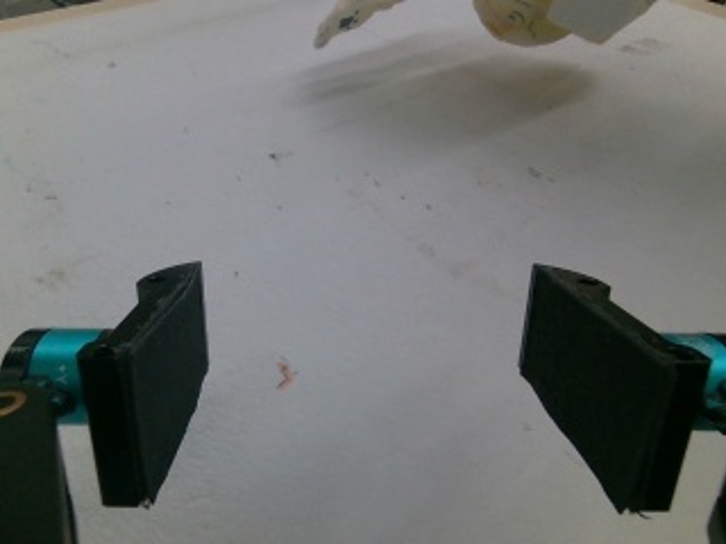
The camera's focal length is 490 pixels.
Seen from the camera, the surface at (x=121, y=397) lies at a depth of 67 mm.
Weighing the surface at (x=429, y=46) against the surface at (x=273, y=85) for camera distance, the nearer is the surface at (x=273, y=85).
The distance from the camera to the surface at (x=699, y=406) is 73 mm.
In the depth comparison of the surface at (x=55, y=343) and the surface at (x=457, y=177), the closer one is the surface at (x=55, y=343).
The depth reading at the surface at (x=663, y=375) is 72 mm.
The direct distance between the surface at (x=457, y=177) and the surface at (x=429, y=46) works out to 174 mm.
